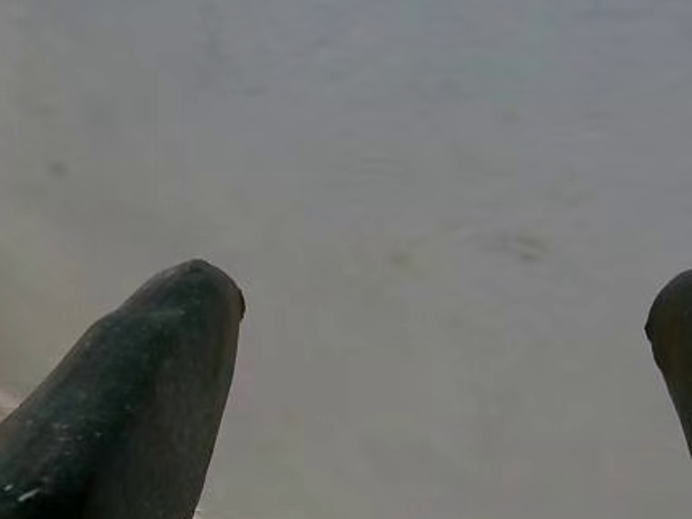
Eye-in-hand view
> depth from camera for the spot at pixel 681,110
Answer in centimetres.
21.0 centimeters
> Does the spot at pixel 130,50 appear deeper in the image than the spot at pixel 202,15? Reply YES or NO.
YES
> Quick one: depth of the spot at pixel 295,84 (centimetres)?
31.8 centimeters
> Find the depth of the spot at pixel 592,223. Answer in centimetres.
25.5 centimeters
